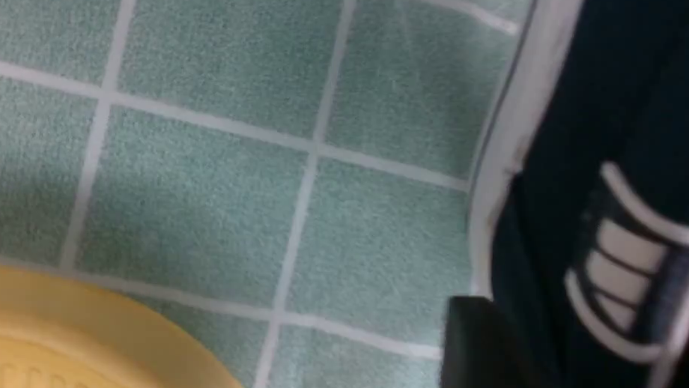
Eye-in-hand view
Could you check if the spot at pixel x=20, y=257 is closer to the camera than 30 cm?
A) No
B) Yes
B)
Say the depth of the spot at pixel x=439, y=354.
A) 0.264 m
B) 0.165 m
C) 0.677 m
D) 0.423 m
B)
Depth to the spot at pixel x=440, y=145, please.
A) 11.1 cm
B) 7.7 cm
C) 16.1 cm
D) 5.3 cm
C)
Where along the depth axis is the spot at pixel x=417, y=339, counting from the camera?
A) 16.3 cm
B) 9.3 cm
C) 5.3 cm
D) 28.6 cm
A)
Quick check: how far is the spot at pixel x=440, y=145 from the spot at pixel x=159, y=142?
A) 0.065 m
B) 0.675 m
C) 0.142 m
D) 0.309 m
A)
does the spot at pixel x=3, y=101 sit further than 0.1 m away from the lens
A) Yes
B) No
A)
